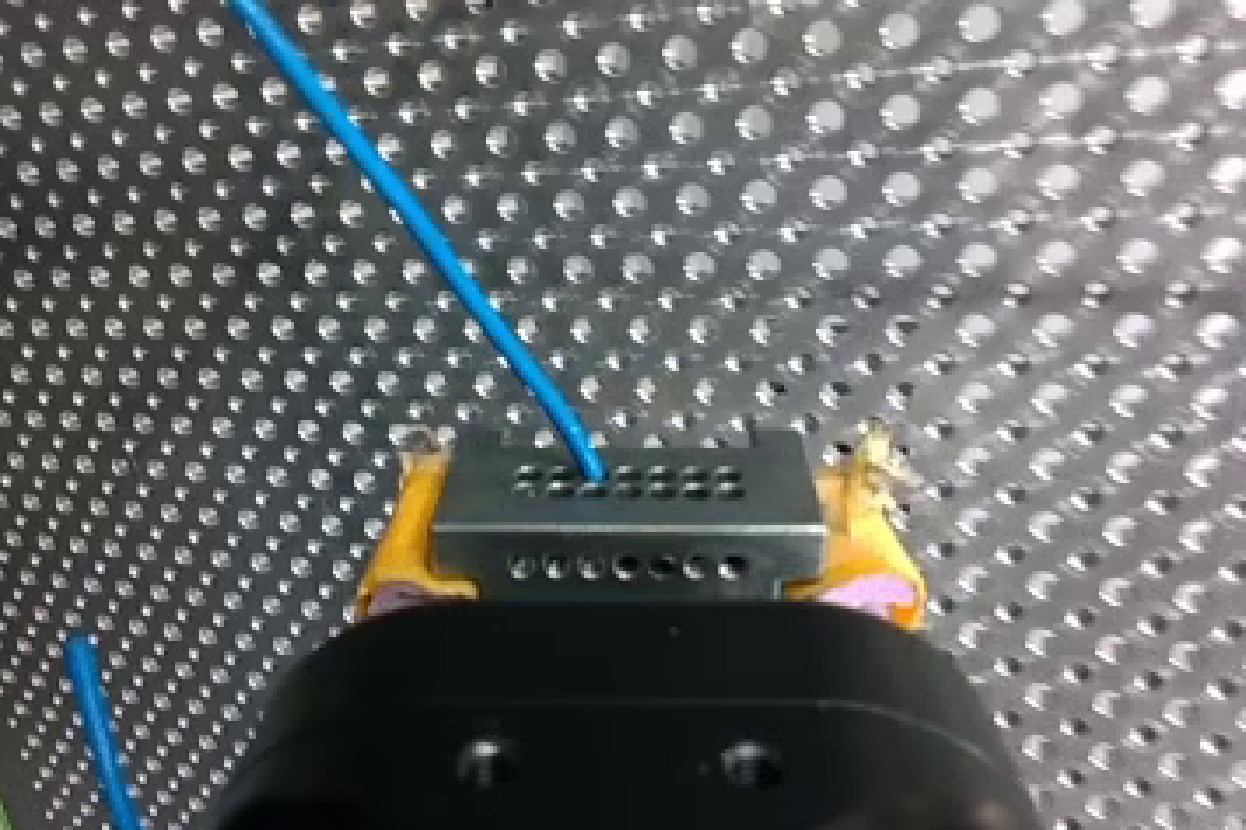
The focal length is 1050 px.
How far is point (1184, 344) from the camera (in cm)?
27.9
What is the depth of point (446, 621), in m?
0.086
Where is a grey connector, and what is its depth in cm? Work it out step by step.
Position in the image: (621, 502)
Edges: (435, 514), (820, 514)
Span in the image = 820 - 435 = 385 px
Physical span: about 4.3 cm
Distance = focal length * physical span / span in the image = 1050 * 4.3 / 385 = 11.7 cm
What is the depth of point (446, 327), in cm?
35.6
